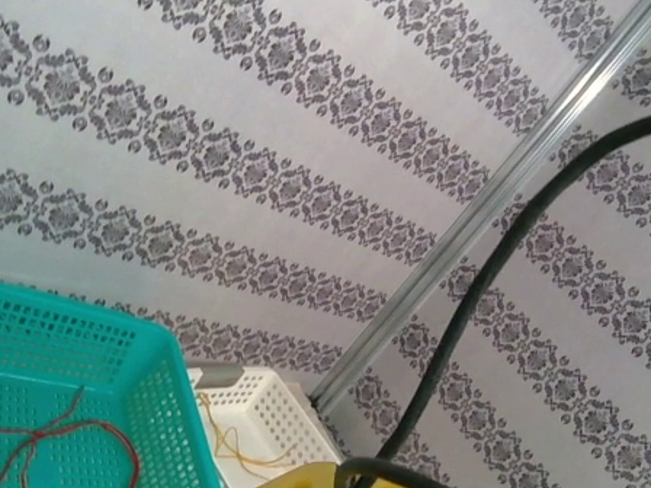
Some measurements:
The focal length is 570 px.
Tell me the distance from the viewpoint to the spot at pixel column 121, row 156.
62 centimetres
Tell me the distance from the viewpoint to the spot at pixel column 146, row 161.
64 centimetres
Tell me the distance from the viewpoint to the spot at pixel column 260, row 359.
94 centimetres
